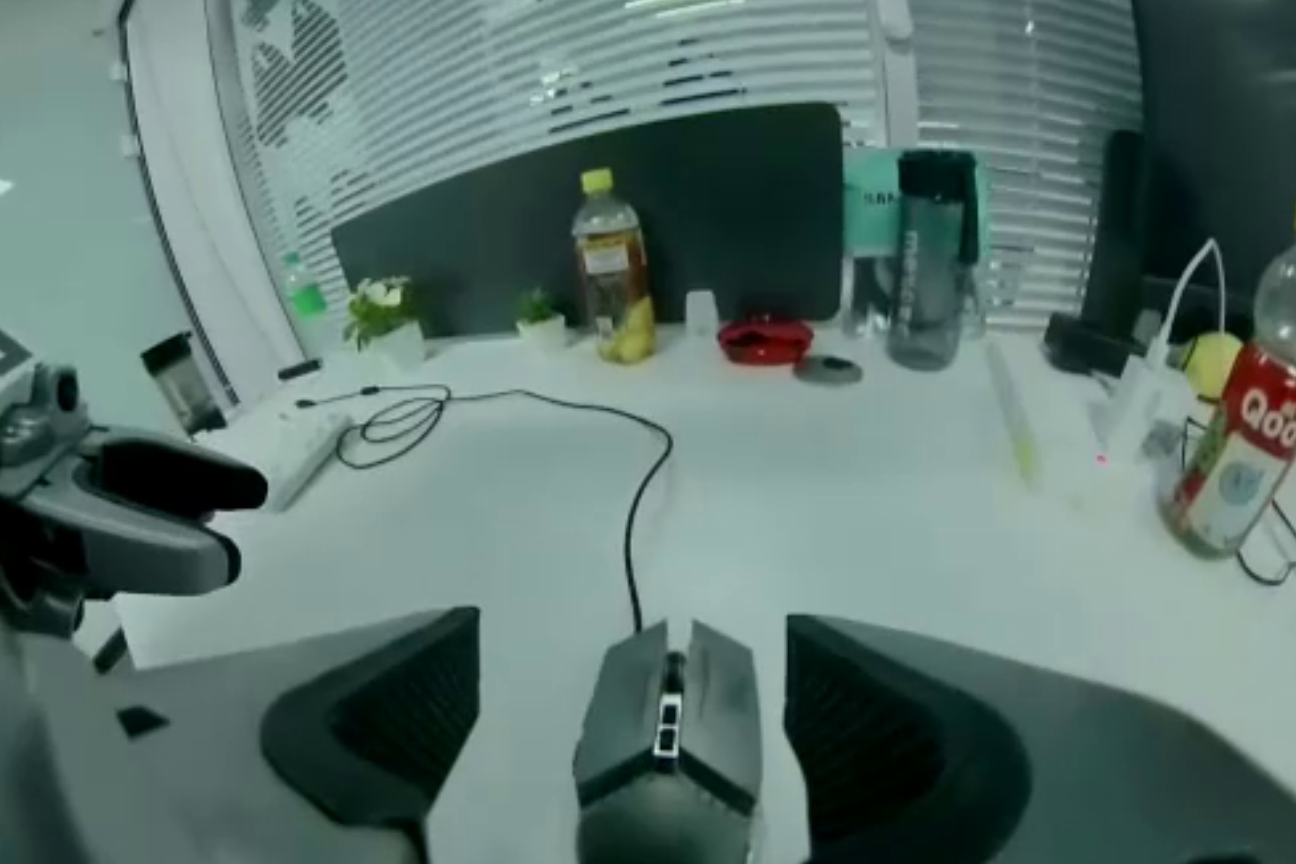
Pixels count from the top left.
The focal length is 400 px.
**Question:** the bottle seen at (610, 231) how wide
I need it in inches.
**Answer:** The bottle seen at (610, 231): about 2.5 inches.

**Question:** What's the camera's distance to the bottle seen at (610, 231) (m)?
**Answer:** Roughly 0.365 meters.

